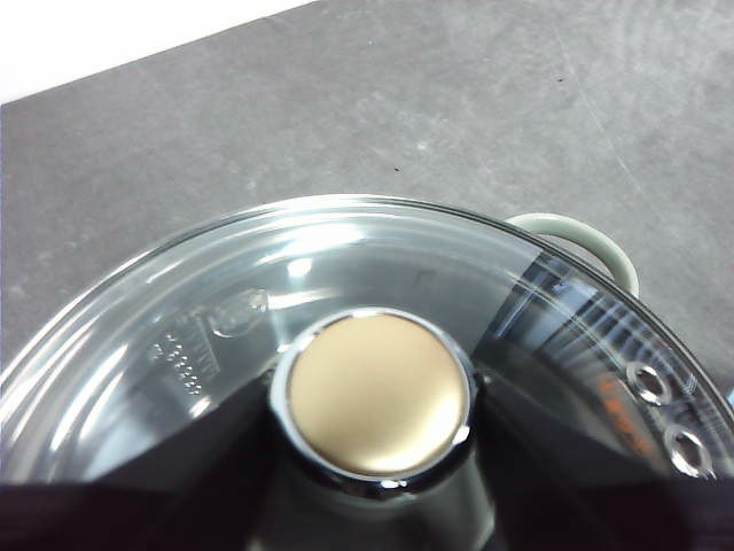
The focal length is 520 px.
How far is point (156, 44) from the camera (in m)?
0.543
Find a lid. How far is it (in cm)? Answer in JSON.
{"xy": [195, 321], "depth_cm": 17.6}
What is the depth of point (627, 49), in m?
0.568
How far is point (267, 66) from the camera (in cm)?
53.3
